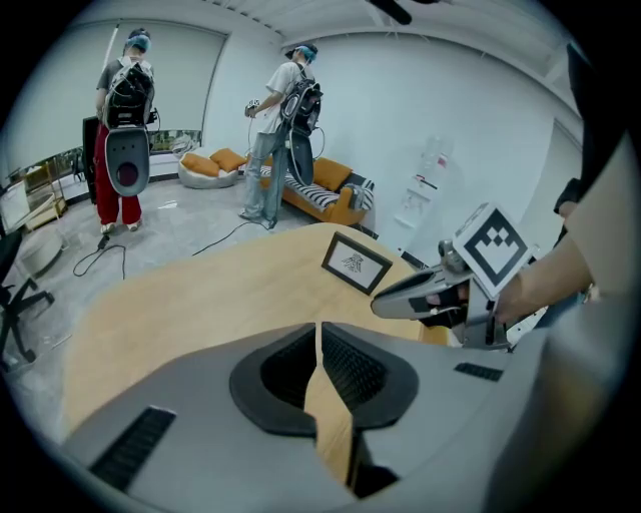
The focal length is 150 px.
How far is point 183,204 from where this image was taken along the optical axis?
1.259 m

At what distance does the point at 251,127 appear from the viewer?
2122 millimetres

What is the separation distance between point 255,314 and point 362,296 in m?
0.253

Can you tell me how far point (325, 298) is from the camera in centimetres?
33.2

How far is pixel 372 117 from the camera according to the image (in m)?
1.371

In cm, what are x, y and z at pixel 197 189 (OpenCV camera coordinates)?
(-163.6, -83.4, 163.0)

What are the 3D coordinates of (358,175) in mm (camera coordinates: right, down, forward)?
(468, -925, 1701)

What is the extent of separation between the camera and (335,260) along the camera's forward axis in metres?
0.385

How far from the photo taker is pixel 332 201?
4.455 feet

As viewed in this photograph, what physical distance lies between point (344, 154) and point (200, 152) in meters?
2.129

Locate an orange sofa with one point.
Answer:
[326,195]

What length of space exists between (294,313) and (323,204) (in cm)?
121.7

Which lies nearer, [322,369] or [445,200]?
[322,369]

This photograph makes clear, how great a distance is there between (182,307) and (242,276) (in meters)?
0.135

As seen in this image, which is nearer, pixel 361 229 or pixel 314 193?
pixel 314 193

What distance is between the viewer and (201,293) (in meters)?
0.241

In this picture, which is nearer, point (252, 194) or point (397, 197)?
point (252, 194)

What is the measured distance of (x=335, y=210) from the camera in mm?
1332
